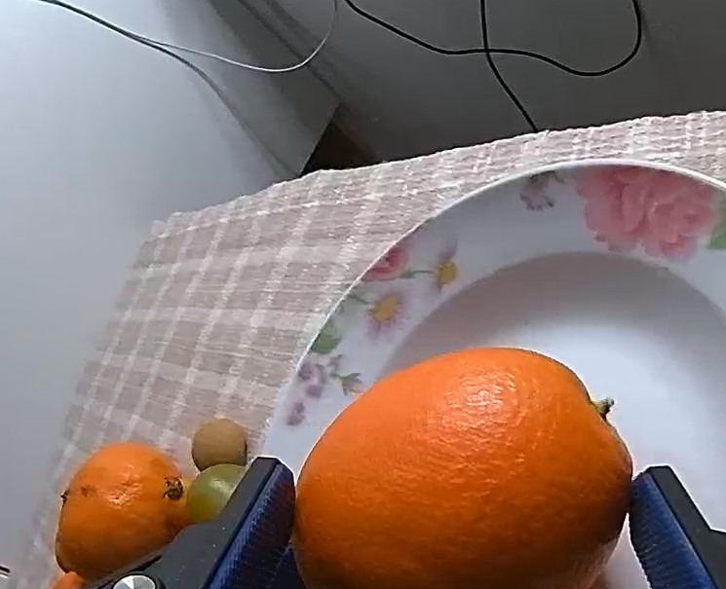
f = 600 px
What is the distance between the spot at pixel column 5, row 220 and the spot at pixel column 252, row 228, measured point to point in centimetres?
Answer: roughly 26.4 centimeters
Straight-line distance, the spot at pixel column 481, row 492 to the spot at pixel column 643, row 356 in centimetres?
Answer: roughly 8.1 centimeters
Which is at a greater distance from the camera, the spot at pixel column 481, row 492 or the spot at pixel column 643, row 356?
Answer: the spot at pixel column 643, row 356
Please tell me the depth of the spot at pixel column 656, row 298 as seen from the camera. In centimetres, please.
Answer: roughly 15.1 centimeters
